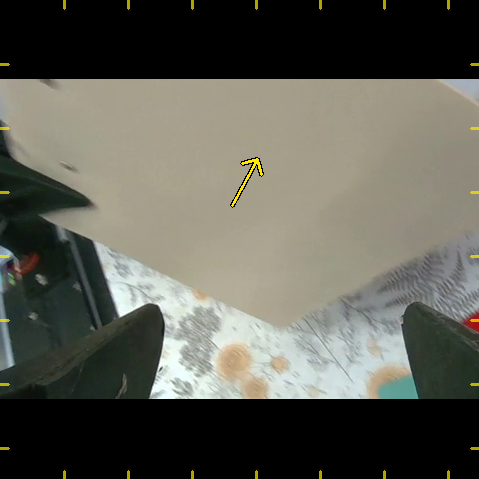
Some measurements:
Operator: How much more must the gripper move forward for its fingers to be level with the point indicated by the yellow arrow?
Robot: About 9.5 centimeters.
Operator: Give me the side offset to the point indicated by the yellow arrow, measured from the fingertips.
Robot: 1.3 centimeters to the left, approximately.
